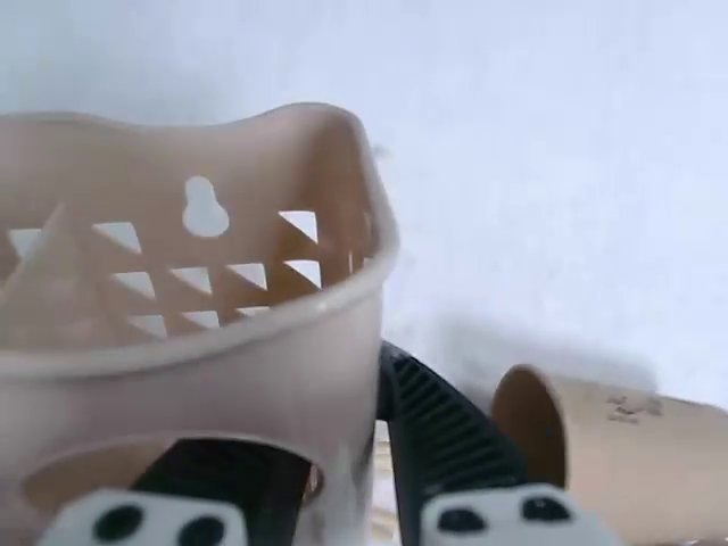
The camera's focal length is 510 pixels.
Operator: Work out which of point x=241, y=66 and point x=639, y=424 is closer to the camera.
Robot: point x=639, y=424
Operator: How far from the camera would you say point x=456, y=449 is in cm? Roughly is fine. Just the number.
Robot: 9
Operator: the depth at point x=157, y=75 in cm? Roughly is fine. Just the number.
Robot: 25
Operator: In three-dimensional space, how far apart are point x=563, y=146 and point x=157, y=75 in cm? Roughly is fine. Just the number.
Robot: 20
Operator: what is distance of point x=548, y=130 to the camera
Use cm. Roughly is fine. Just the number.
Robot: 26
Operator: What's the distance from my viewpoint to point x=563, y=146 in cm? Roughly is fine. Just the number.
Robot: 26
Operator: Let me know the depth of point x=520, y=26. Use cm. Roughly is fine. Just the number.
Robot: 26
